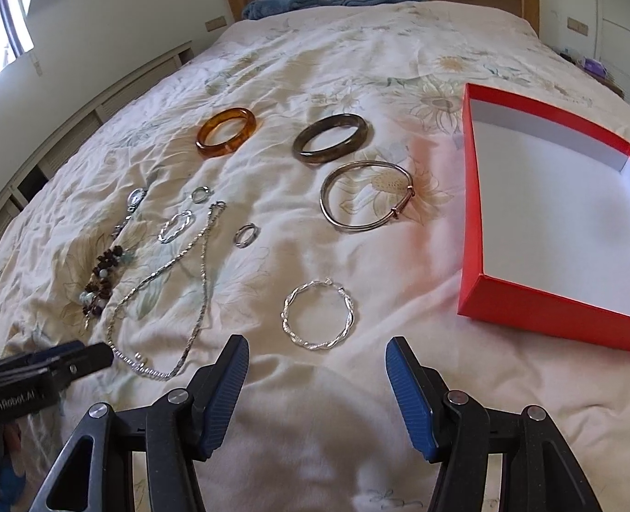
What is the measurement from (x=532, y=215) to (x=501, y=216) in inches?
1.06

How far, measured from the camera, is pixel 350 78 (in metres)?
0.341

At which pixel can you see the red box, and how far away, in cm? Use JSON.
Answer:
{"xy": [554, 309], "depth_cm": 8.8}

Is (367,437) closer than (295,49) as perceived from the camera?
Yes

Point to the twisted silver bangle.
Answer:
(318, 318)

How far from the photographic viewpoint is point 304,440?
0.357 feet

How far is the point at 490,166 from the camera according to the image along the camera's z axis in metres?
0.183

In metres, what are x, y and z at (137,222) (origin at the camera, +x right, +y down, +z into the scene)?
(-0.175, -0.035, 0.242)

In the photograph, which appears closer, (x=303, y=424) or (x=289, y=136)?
(x=303, y=424)

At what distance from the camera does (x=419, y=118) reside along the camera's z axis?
240mm

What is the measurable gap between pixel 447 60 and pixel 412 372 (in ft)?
1.670

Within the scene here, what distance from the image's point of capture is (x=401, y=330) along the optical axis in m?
0.134

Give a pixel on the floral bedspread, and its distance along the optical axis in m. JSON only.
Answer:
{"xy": [356, 415], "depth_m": 0.113}

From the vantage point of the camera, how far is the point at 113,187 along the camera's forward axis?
0.936 ft

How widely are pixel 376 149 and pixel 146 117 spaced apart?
1.941ft

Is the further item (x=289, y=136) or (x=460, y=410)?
(x=289, y=136)

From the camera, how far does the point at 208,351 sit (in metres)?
0.137

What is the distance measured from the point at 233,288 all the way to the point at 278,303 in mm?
30

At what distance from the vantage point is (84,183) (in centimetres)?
37.0

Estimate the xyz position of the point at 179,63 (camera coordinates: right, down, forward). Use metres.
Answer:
(-0.967, -1.392, 1.532)
